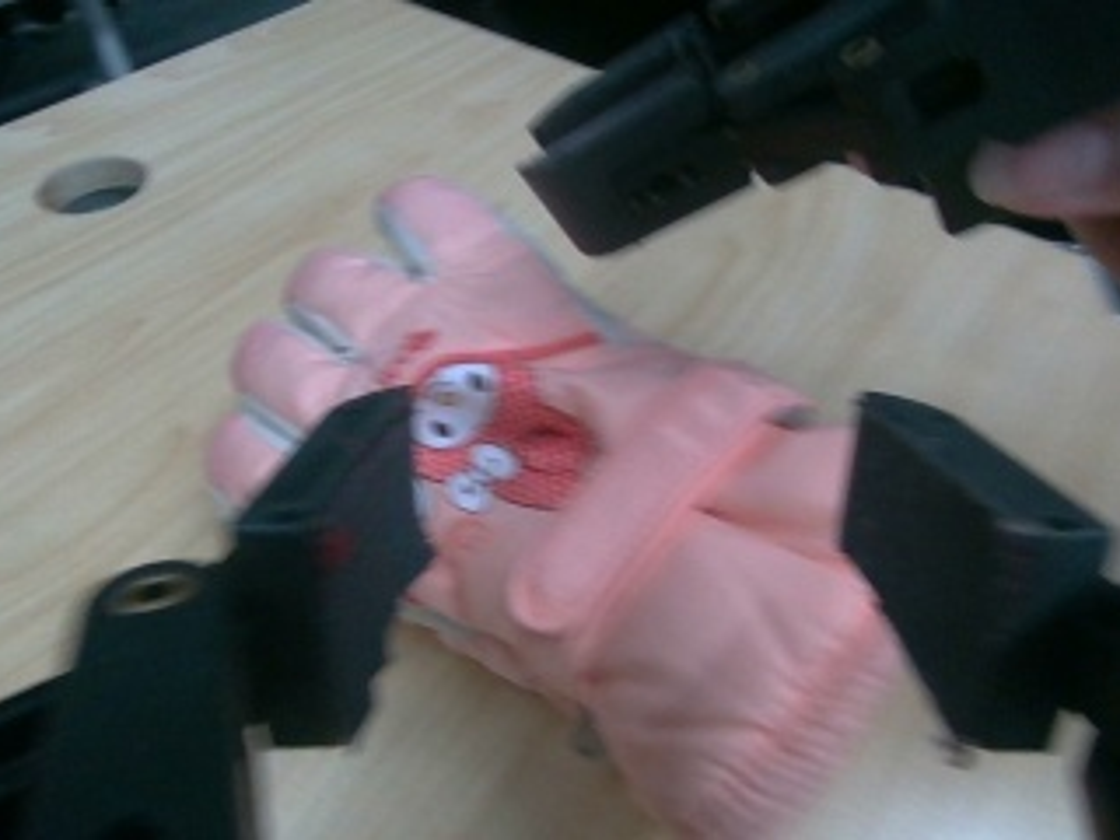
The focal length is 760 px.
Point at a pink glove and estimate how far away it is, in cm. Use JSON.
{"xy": [642, 582], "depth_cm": 14.5}
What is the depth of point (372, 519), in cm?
8.2
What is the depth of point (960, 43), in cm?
10.0
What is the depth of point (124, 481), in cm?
25.6
